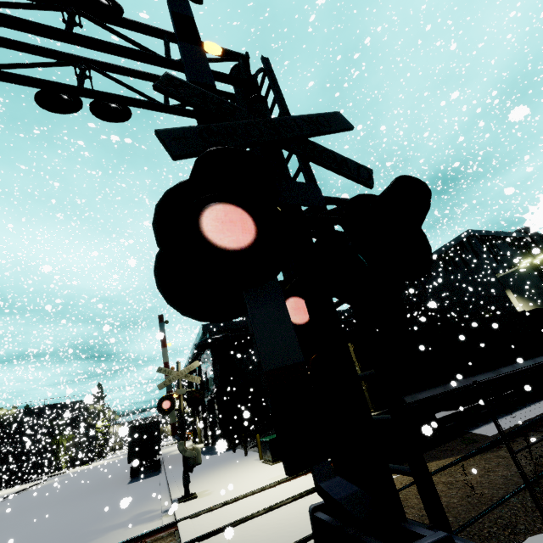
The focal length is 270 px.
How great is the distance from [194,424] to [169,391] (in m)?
32.8

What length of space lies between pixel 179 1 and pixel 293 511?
10.1 metres

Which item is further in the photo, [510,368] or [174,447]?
[174,447]

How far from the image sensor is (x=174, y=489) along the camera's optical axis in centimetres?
1254

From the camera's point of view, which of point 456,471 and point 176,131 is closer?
point 176,131

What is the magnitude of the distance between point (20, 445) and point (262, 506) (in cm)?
6719

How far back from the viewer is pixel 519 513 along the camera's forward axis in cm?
443

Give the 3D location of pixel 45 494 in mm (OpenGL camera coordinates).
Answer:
(-20833, -20521, -25016)

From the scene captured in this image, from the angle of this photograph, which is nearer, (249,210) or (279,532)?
(249,210)

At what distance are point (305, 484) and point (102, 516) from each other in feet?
33.6

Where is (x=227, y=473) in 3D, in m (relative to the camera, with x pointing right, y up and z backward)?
(-2.13, -9.86, -13.23)

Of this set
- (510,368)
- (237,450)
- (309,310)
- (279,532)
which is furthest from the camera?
(237,450)

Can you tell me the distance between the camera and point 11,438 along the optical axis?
50.2 meters

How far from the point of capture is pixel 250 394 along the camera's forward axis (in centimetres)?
2528

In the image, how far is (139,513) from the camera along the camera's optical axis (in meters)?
11.1

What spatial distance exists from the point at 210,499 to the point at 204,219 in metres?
11.9

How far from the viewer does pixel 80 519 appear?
41.2 ft

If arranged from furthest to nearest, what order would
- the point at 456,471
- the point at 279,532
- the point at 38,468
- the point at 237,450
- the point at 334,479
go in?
the point at 38,468 → the point at 237,450 → the point at 456,471 → the point at 279,532 → the point at 334,479

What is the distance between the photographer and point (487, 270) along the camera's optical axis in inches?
1214

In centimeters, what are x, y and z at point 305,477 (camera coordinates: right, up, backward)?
(121, -723, -955)

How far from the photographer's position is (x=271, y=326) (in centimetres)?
154

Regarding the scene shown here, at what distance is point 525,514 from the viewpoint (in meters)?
4.38

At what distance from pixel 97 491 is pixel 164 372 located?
604 inches
